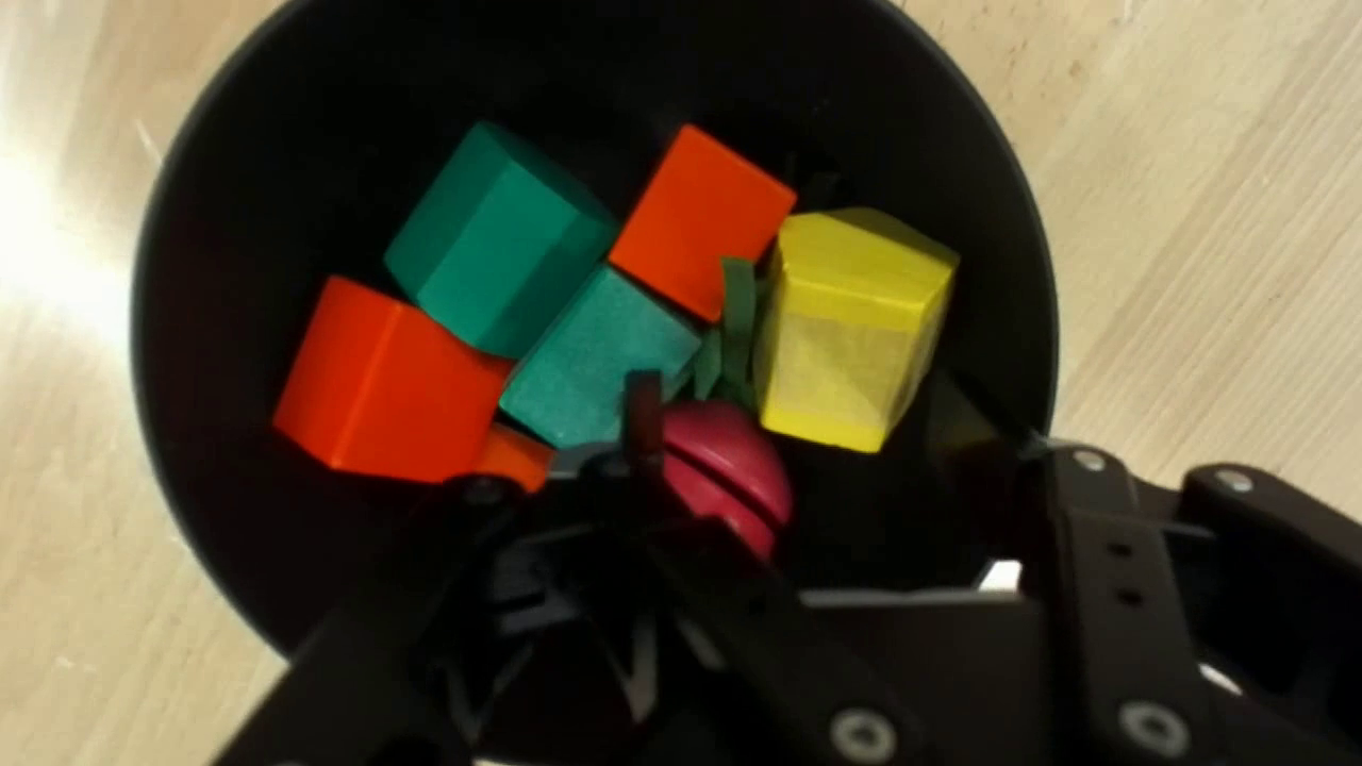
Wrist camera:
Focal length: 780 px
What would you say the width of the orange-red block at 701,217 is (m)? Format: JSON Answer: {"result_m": 0.027}
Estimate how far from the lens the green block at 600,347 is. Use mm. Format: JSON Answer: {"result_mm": 164}
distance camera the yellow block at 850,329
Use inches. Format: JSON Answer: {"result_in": 5.9}
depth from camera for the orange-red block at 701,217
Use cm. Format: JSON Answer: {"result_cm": 15.9}
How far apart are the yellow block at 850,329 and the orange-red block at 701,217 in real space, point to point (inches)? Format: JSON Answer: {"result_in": 1.5}
